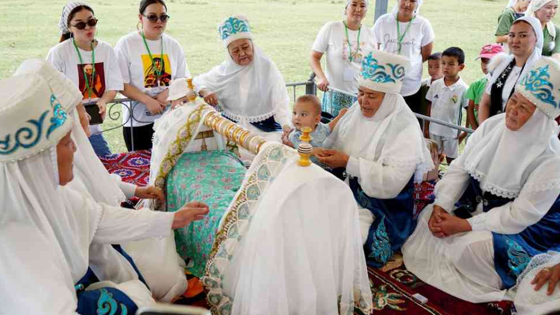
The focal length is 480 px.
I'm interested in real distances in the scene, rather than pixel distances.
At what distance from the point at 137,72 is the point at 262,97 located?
1327 millimetres

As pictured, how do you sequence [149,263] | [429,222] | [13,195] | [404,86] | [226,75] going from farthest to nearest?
[404,86]
[226,75]
[429,222]
[149,263]
[13,195]

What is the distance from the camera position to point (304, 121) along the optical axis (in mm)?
3558

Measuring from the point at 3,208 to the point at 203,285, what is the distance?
152 cm

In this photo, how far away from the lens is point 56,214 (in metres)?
1.91

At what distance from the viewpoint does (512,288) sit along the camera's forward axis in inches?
120

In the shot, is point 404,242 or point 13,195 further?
point 404,242

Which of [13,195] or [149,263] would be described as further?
[149,263]

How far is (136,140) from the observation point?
5.40 metres

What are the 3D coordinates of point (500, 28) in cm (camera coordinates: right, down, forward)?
(258, -151, 566)

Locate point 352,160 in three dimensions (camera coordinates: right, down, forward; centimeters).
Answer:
(50, 2, 336)

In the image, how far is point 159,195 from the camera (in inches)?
124

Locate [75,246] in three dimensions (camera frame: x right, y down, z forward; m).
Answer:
(-0.86, 0.37, 2.00)

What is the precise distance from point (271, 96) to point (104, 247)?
8.33ft

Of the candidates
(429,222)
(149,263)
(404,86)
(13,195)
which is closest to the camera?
(13,195)

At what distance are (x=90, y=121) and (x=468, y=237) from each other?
3.47 meters

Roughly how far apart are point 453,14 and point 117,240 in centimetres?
1205

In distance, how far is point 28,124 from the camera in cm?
169

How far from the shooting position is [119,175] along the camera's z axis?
501cm

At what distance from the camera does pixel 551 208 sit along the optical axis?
10.5ft

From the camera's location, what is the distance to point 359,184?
3.55 meters

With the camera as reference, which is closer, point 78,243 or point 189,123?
point 78,243

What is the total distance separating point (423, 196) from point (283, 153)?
2763 millimetres
